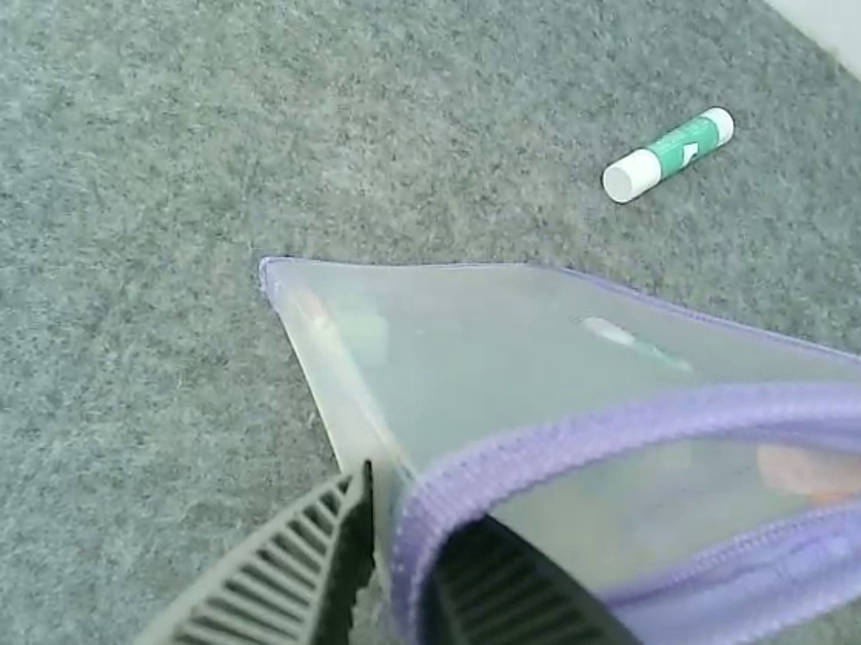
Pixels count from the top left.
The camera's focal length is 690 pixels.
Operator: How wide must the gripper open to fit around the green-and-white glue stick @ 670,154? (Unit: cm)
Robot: It measures about 2.0cm.
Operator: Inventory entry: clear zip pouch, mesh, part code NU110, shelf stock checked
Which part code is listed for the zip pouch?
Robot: NU110
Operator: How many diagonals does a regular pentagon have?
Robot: A regular pentagon has five diagonals.
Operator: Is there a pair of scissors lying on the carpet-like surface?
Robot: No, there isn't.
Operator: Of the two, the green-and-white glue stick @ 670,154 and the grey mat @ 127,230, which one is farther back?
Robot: Farther: the green-and-white glue stick
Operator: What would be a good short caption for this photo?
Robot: Gripper holding an open zip pouch
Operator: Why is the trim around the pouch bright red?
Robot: It's actually light purple.
